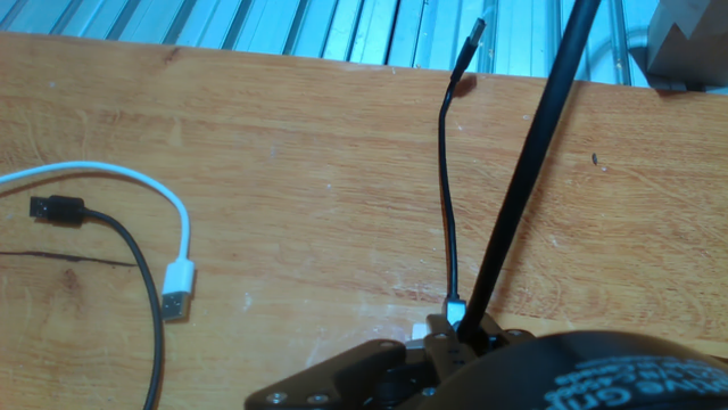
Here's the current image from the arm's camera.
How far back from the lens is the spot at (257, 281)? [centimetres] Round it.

The camera is 28 cm from the spot at (257, 281).

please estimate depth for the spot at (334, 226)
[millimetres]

Looks like 292 mm.

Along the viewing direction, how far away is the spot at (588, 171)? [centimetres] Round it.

About 30 cm.

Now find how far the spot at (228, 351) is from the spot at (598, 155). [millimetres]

The distance is about 238 mm.

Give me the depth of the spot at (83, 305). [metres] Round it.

The camera is 0.27 m from the spot at (83, 305).

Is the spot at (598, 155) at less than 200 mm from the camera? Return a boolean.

false

